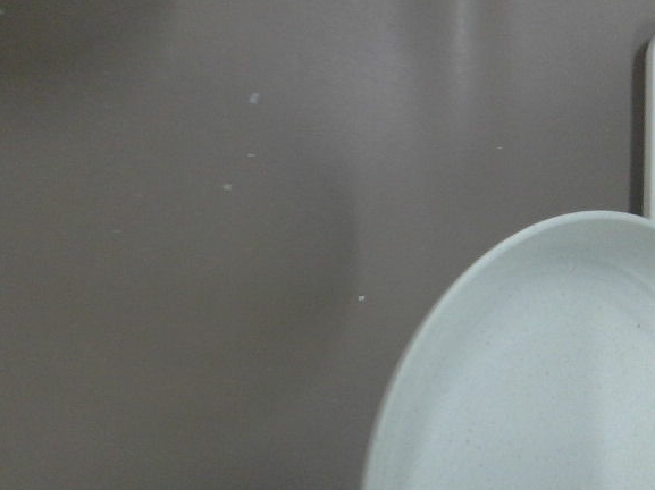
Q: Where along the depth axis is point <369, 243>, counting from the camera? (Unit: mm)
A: Approximately 347 mm
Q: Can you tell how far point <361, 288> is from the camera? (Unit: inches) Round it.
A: Approximately 13 in
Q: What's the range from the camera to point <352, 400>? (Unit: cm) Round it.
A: Approximately 33 cm
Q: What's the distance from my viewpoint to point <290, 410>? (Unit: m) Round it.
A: Approximately 0.32 m
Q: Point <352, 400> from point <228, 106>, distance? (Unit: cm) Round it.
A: Approximately 20 cm
